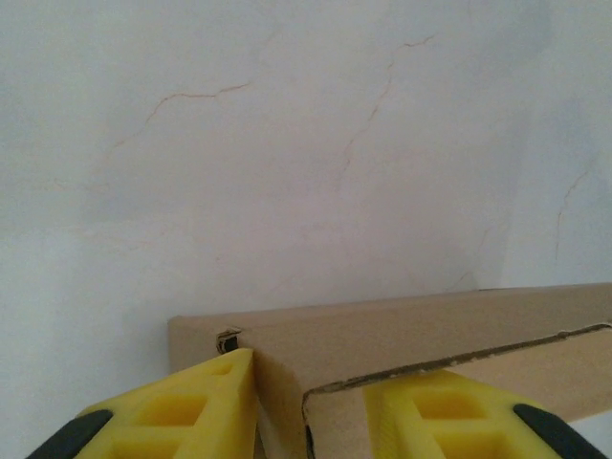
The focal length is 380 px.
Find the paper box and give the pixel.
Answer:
(430,330)

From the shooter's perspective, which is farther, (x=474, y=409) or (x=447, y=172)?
(x=447, y=172)

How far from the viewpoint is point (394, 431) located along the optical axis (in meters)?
0.06

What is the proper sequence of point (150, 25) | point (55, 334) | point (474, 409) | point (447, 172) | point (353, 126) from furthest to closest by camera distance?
point (447, 172) > point (353, 126) > point (150, 25) > point (55, 334) > point (474, 409)

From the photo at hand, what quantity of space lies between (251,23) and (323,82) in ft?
0.27

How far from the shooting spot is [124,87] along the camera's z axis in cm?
27.6

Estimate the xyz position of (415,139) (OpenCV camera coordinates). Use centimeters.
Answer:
(10.7, -8.9, 37.0)

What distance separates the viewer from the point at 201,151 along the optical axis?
0.29 m

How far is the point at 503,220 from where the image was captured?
0.39 metres

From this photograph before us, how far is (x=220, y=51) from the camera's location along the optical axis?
31.1 cm

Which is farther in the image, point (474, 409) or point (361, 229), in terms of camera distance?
point (361, 229)

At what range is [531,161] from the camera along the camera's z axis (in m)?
0.43

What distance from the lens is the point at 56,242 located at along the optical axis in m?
0.24

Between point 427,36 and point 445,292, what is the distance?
27.5cm

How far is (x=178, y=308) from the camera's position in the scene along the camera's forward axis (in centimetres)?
25.9

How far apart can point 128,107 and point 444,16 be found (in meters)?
0.36

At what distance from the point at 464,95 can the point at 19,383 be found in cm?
45.7

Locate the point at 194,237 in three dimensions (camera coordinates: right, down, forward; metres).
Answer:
(-0.081, 0.006, 0.273)
